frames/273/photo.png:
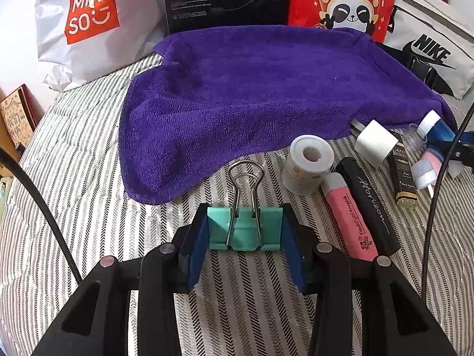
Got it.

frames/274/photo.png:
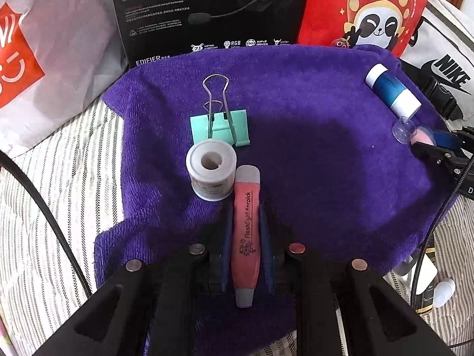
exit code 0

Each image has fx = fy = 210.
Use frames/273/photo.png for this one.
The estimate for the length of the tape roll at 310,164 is 4.0 cm.
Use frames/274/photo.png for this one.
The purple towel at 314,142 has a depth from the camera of 16.2 cm.
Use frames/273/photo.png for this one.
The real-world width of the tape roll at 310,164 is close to 2.5 cm.
